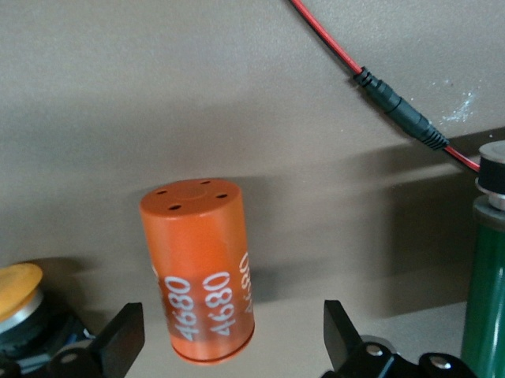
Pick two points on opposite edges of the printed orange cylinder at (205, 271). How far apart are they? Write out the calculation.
Physical size ≈ 4.2 cm
Edge pixels: (156, 277), (249, 266)
Size in the image = √((249 - 156)² + (277 - 266)²) = 94 px
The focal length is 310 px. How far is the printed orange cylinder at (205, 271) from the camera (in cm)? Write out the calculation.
Distance from the camera = focal length × physical size / size in the image = 310 × 4.2 / 94 = 13.9 cm
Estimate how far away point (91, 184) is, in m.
0.152
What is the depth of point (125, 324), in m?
0.131
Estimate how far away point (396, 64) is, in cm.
14.5
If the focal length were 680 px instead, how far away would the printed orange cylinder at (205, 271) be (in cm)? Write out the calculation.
Distance from the camera = focal length × physical size / size in the image = 680 × 4.2 / 94 = 30.4 cm
